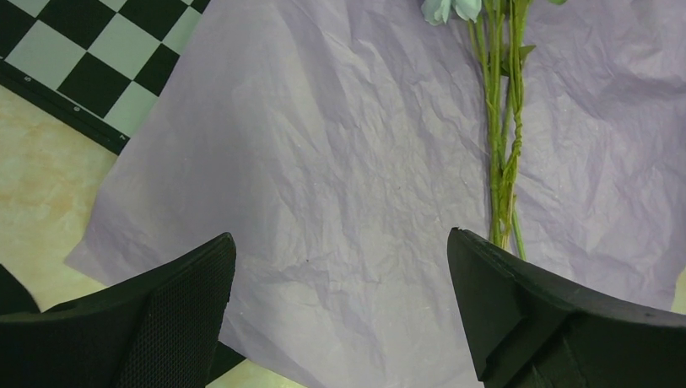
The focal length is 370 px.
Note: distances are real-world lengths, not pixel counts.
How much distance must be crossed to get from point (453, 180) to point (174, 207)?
24.1cm

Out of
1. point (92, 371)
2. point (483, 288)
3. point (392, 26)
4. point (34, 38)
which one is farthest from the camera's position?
point (392, 26)

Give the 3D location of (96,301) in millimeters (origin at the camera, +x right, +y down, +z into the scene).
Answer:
(-53, 23, 79)

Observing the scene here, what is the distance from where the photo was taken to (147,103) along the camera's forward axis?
268 mm

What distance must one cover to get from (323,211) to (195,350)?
20.2 centimetres

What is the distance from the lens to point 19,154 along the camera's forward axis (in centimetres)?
26.7

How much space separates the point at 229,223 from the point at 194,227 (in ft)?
0.085

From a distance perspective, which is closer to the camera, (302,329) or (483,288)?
(483,288)

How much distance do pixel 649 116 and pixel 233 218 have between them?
0.416 metres

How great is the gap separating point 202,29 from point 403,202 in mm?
212

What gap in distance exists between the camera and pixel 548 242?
0.365 m

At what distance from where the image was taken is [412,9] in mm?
326

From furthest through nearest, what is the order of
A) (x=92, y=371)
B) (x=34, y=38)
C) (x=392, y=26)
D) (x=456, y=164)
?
1. (x=456, y=164)
2. (x=392, y=26)
3. (x=34, y=38)
4. (x=92, y=371)

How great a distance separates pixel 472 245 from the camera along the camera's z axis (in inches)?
4.88

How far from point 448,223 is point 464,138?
82mm

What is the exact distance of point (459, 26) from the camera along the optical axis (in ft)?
1.111

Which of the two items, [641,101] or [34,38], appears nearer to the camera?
[34,38]

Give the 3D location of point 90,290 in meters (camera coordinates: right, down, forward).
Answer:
(-0.192, 0.073, 0.276)

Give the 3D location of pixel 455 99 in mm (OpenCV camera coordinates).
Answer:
(105, -88, 338)

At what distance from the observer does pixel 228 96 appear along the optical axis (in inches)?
10.64

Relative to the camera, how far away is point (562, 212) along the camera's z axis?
14.54 inches

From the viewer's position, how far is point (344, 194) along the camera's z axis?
310 millimetres

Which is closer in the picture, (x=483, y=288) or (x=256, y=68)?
(x=483, y=288)
